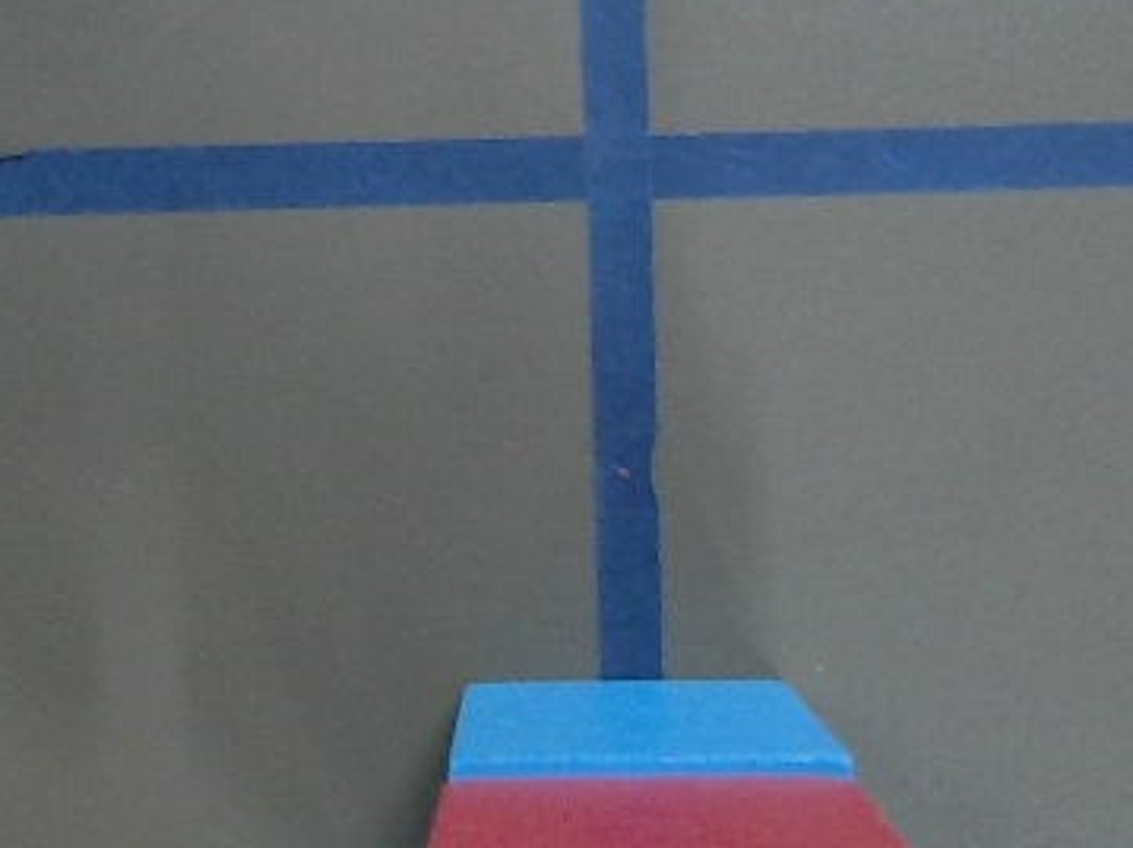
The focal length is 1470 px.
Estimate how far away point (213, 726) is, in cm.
22.5
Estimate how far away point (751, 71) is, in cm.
22.7
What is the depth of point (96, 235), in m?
0.23
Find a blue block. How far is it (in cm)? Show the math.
Location: (729, 716)
Opposite edges: (456, 731), (827, 728)
Span in pixels = sqrt((827 - 456)^2 + (731 - 728)^2) = 371 px
Physical span: about 5.0 cm
Depth = focal length * physical span / span in pixels = 1470 * 5.0 / 371 = 19.8 cm
